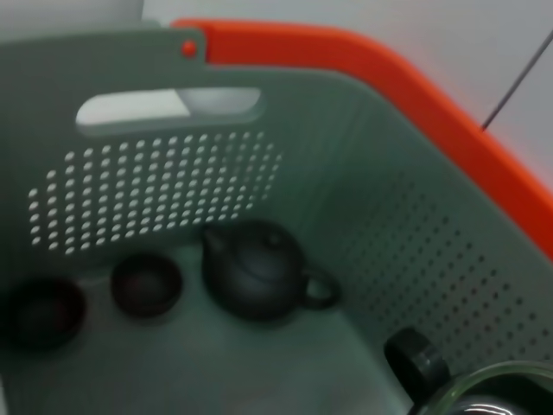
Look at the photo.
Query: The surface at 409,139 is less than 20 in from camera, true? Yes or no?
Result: Yes.
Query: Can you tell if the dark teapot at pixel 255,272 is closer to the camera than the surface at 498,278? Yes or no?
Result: No.
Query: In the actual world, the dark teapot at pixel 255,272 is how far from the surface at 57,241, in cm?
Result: 13.0 cm.
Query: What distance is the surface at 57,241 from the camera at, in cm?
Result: 33.8 cm.
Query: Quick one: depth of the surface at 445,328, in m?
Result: 0.342 m.
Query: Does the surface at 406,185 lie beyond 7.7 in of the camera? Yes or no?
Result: Yes.
